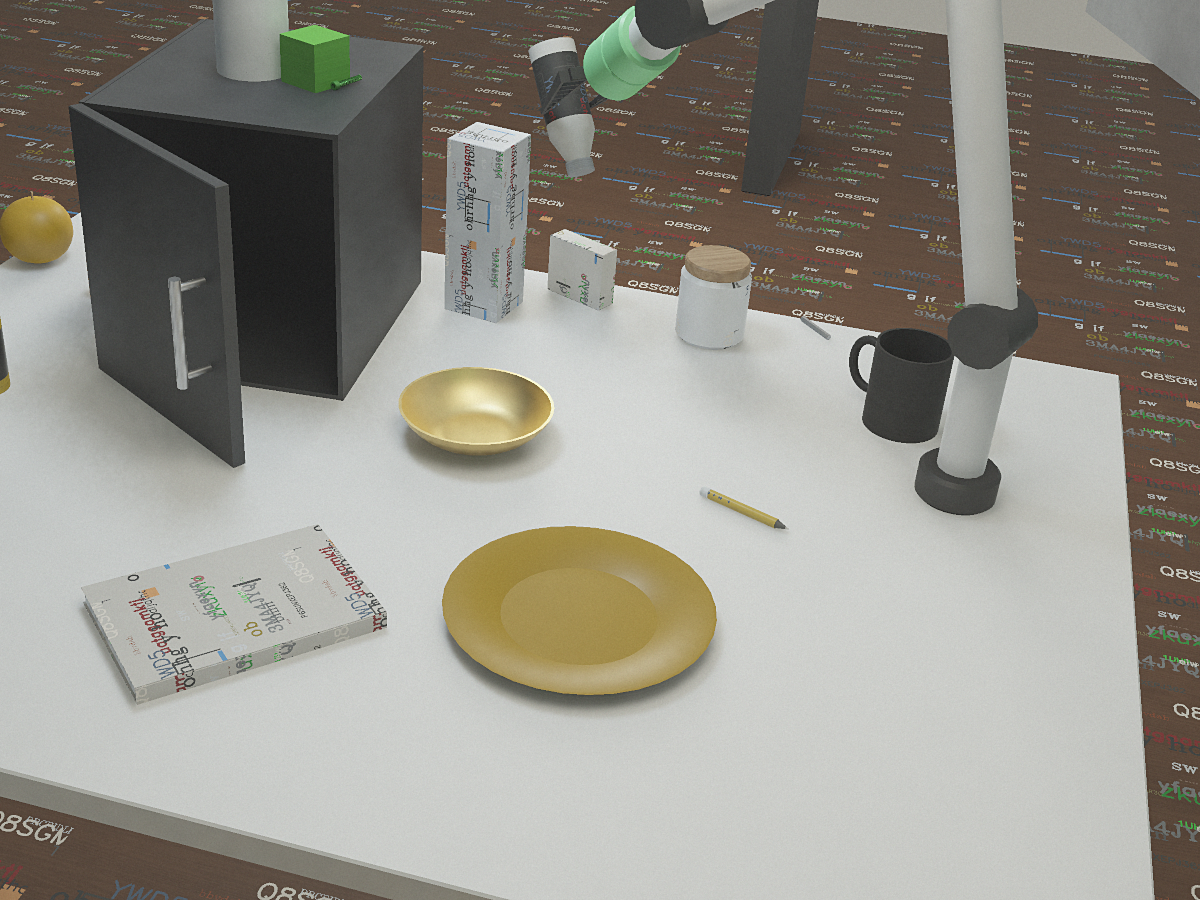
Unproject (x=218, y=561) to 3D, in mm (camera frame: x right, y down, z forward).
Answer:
(-332, 97, 1315)

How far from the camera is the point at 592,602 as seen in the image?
132.4cm

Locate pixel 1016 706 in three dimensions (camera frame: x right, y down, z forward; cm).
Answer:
(34.5, 21.3, 125.1)

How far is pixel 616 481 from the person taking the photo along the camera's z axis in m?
1.502

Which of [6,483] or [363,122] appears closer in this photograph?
[6,483]

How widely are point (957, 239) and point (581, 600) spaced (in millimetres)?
2928

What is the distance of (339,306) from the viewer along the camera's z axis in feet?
5.059

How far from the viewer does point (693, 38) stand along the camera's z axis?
4.480 ft

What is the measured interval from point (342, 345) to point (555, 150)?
2895 mm

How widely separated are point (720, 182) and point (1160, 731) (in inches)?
89.99

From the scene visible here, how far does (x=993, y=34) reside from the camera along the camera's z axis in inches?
51.49

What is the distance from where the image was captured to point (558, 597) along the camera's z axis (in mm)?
1326

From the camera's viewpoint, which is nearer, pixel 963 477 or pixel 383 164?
pixel 963 477

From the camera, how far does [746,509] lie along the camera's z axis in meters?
1.460

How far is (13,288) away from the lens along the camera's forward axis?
176.8cm

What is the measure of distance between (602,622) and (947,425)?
1.377 feet

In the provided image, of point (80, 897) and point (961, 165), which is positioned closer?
point (961, 165)
